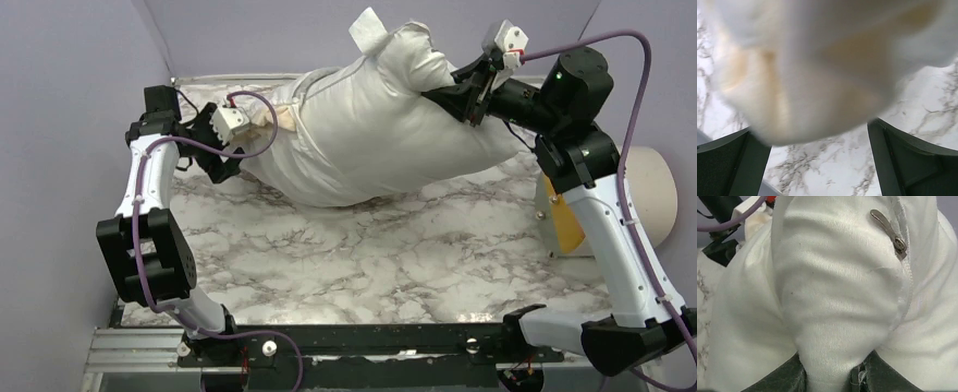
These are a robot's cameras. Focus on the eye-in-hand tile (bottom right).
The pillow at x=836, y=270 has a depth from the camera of 9.7 cm.
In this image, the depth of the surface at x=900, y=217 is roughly 10.6 cm.
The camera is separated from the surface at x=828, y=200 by 10.1 cm.
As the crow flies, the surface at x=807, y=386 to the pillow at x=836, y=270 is 3.8 cm.
